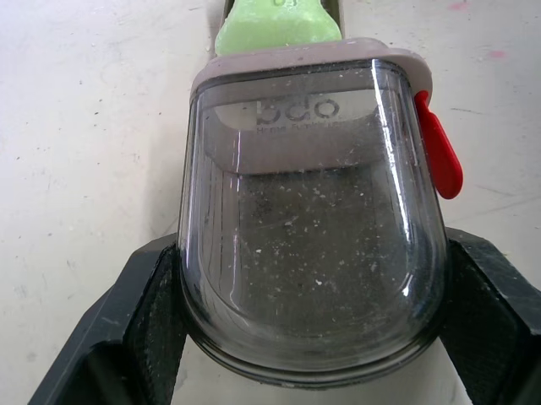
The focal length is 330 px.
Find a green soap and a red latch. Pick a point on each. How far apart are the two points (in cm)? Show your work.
Green soap: at (258, 24), depth ≈ 12.0 cm
Red latch: at (444, 164), depth ≈ 9.9 cm
Difference across the image ≈ 7.8 cm
Depth difference = 12.0 - 9.9 = 2.1 cm
Distance = sqrt(difference across the image^2 + depth difference^2) = sqrt(7.8^2 + 2.1^2) = 8.1 cm
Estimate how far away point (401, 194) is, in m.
0.080
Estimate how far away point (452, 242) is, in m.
0.080
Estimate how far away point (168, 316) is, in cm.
7.7
